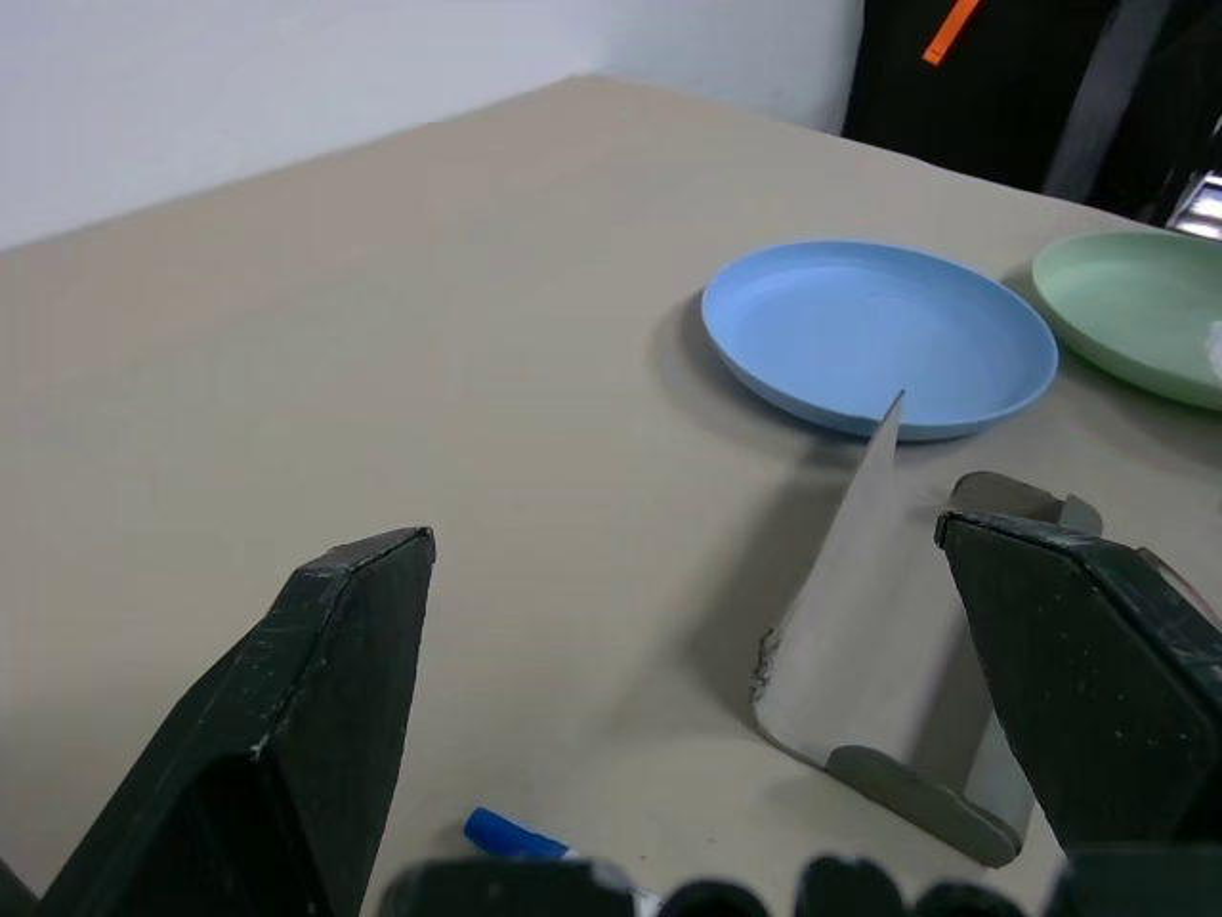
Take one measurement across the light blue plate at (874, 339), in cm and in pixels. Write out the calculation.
Real size ≈ 17.9 cm
Opposite edges: (706, 321), (1057, 360)
Size in the image = √((1057 − 706)² + (360 − 321)²) = 353 px
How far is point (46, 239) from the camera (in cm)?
48.5
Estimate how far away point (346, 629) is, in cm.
7.4
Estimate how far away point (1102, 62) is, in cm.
85.1
